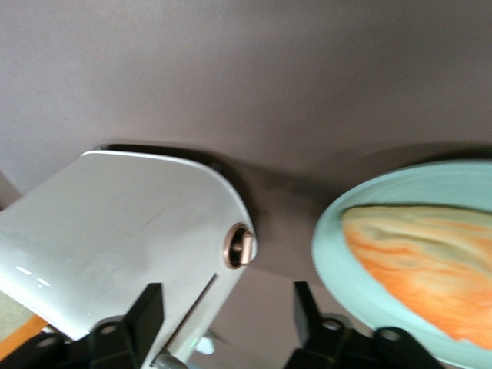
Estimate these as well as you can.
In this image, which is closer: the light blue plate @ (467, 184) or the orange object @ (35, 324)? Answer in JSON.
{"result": "light blue plate"}

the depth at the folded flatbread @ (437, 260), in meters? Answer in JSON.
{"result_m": 0.171}

